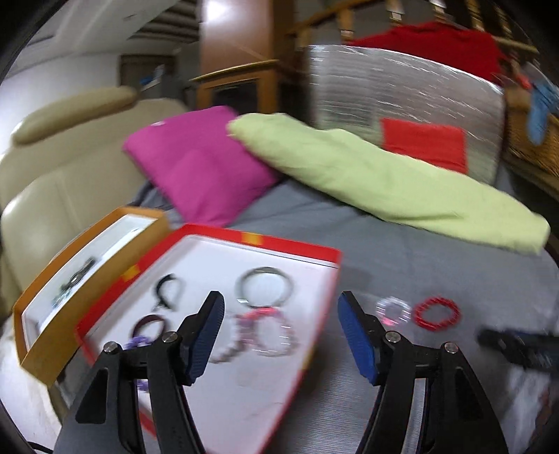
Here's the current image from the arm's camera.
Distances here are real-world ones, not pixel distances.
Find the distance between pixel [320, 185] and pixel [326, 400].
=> 375 millimeters
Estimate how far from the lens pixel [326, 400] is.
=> 143 millimeters
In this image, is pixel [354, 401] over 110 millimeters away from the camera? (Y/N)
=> Y
